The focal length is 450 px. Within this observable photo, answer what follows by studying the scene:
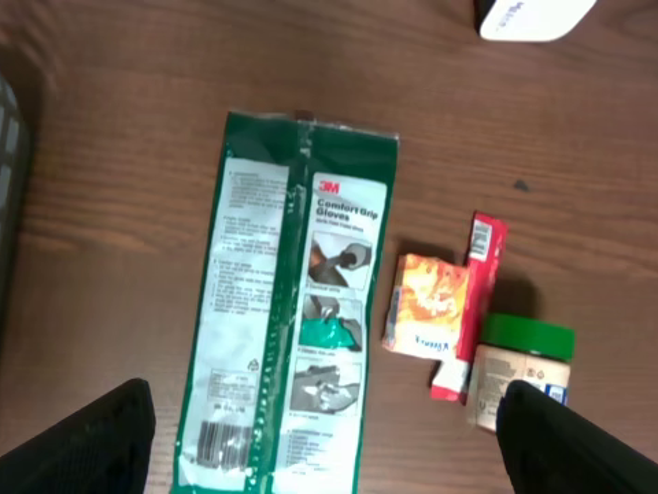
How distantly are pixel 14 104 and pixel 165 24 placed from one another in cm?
13.5

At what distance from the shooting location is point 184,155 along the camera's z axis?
0.35 m

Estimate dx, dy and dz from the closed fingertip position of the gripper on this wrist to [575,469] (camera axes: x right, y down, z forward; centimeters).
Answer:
(4.0, 0.0, -2.7)

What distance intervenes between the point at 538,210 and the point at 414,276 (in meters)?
0.14

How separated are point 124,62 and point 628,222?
0.46 metres

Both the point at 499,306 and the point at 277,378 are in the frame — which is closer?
the point at 277,378

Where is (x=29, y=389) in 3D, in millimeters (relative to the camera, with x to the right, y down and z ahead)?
(-212, 101, 310)

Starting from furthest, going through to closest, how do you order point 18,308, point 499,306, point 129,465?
point 499,306 > point 18,308 > point 129,465

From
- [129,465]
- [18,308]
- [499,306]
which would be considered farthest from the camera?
[499,306]

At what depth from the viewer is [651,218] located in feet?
1.35

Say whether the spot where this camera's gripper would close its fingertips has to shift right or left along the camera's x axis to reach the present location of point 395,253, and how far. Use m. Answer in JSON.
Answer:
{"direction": "right", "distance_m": 0.057}

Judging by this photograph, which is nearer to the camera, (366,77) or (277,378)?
(277,378)

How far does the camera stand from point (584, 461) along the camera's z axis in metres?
0.07

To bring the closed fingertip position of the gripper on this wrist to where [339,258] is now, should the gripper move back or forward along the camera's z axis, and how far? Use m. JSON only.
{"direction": "forward", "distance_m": 0.245}

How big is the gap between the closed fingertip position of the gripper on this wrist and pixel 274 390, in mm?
243

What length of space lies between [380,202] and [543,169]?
0.526 ft

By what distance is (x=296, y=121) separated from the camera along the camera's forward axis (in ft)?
1.18

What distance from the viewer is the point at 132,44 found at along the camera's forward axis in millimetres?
348

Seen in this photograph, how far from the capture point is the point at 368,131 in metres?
0.37

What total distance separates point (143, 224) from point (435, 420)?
276 millimetres

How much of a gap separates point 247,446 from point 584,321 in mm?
301

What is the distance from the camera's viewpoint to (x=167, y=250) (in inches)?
13.23

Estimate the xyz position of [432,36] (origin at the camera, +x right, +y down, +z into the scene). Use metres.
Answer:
(0.092, -0.187, 0.395)

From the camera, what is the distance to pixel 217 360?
323 millimetres

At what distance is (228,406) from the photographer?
319mm

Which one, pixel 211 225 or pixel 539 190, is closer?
pixel 211 225

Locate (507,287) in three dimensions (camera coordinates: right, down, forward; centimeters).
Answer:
(15.2, 3.4, 38.1)
